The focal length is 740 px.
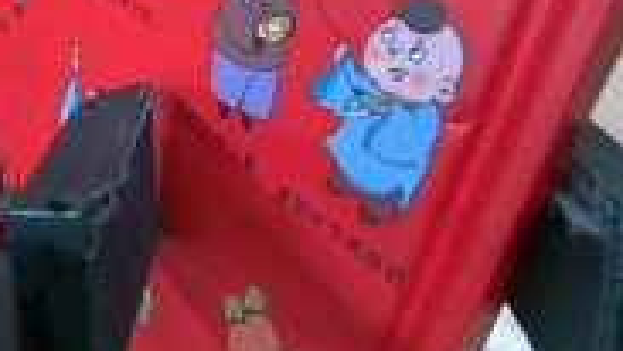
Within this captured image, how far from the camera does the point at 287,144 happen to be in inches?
3.23

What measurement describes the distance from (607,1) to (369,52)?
2.2cm

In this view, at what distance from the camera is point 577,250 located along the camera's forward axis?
2.82 inches

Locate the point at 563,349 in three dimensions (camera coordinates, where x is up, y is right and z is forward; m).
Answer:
(-0.017, 0.024, 0.076)

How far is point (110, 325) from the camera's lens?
0.234ft

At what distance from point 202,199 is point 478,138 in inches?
1.49

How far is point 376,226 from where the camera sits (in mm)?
76

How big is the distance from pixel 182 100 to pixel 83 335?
0.114ft

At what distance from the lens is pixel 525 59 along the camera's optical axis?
64 mm

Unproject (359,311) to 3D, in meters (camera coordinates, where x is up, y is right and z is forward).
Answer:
(-0.014, 0.005, 0.078)

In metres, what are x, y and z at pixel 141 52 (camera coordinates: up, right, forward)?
(0.016, -0.023, 0.097)

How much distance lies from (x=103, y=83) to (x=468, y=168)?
0.187ft

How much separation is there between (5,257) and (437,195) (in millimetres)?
39

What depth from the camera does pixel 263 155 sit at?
0.278 ft

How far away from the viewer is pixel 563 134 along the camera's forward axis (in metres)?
0.068

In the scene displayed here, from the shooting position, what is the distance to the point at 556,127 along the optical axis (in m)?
0.066

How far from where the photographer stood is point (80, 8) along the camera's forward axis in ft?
0.342
